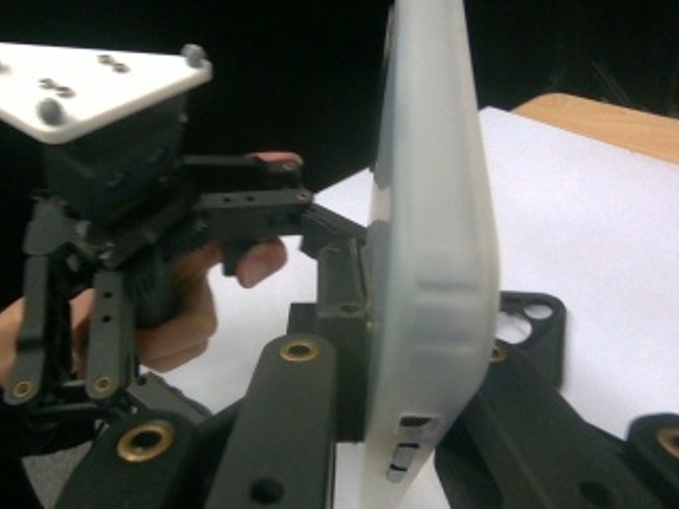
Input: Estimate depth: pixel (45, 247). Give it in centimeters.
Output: ~16.6 cm
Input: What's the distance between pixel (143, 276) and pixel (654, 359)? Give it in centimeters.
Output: ~28.4 cm
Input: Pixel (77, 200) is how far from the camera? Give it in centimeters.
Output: ~16.5 cm
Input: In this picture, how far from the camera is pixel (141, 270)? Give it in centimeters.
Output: ~17.2 cm
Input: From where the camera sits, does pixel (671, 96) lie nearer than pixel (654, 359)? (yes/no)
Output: no
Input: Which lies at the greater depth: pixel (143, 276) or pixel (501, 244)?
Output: pixel (501, 244)
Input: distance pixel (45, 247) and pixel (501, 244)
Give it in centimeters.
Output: ~33.0 cm
